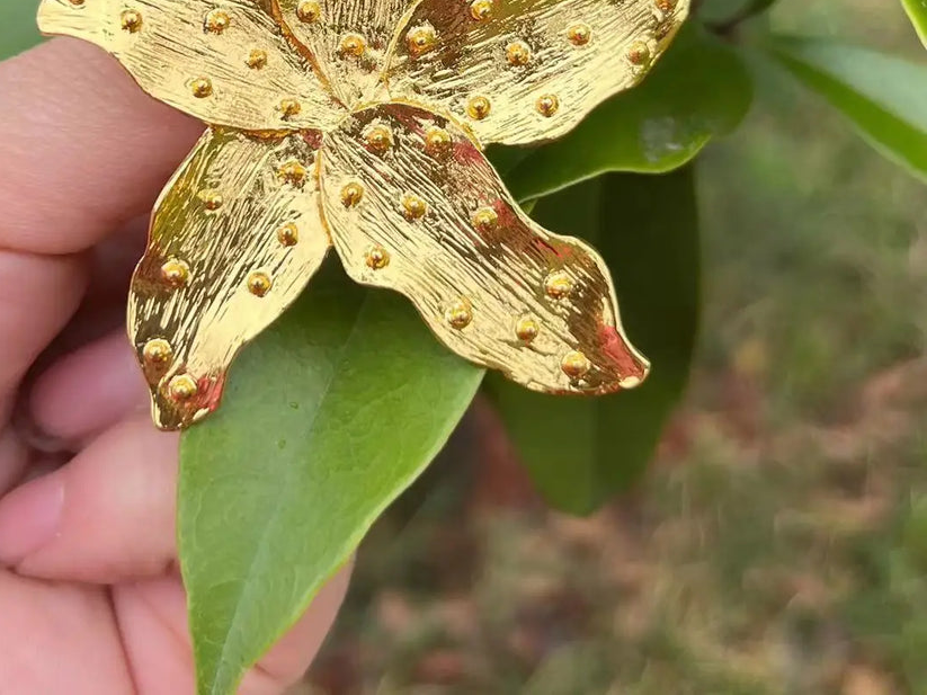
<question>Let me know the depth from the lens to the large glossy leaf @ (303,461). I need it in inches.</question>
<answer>6.7 inches.</answer>
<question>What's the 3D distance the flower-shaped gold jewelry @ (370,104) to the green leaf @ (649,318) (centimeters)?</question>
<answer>7.8 centimeters.</answer>
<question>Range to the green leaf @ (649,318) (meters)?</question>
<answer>0.239 meters.</answer>
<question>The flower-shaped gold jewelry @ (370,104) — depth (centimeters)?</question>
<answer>17.7 centimeters.</answer>
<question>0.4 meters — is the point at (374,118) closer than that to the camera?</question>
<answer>Yes.</answer>
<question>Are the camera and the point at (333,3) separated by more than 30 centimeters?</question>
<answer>No.</answer>
